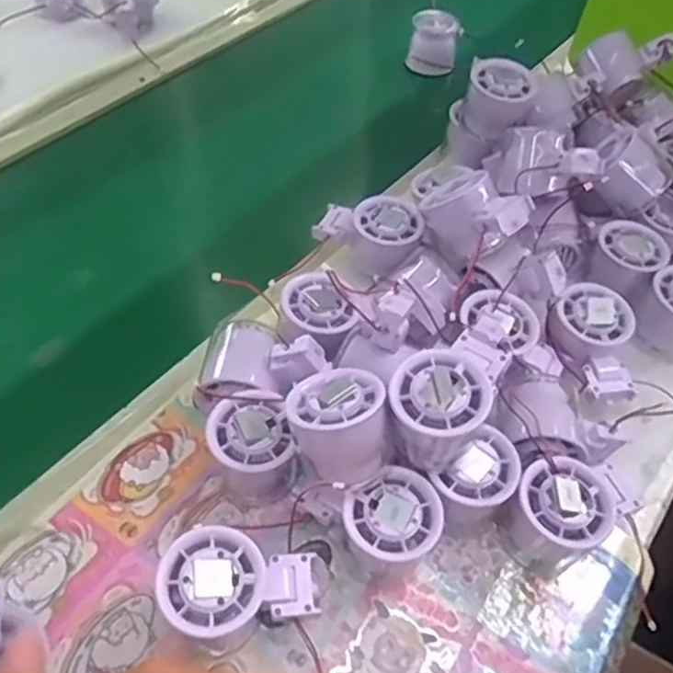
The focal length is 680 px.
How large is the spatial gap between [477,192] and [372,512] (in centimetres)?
25.9

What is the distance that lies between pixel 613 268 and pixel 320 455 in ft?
1.026

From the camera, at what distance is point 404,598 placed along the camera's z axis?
1.406ft

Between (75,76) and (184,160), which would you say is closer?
(75,76)

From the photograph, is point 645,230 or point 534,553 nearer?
point 534,553

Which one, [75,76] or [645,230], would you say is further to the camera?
[75,76]

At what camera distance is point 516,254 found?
1.825 ft

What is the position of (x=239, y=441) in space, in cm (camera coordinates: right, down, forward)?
(-6.0, 6.5, 42.4)

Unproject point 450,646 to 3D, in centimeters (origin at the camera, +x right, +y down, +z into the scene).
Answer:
(6.8, 18.6, 41.2)

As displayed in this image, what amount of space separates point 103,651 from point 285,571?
113 millimetres

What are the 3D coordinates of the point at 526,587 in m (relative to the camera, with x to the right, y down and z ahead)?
(0.121, 0.160, 0.437)

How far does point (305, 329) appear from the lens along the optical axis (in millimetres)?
483

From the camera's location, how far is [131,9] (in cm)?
77.6

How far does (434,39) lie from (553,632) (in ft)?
2.125

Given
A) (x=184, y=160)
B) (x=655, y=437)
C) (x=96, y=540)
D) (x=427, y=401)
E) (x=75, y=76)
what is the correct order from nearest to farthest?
1. (x=427, y=401)
2. (x=96, y=540)
3. (x=655, y=437)
4. (x=75, y=76)
5. (x=184, y=160)

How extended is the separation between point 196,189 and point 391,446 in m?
1.168

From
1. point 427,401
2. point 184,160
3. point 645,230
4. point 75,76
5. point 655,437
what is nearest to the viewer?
point 427,401

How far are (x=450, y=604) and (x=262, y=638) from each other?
0.117 meters

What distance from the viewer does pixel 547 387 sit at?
0.480 meters

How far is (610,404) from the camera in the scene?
0.518m

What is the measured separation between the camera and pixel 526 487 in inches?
16.62

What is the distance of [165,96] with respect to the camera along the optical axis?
133.8 cm

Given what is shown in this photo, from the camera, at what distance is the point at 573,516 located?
411 mm
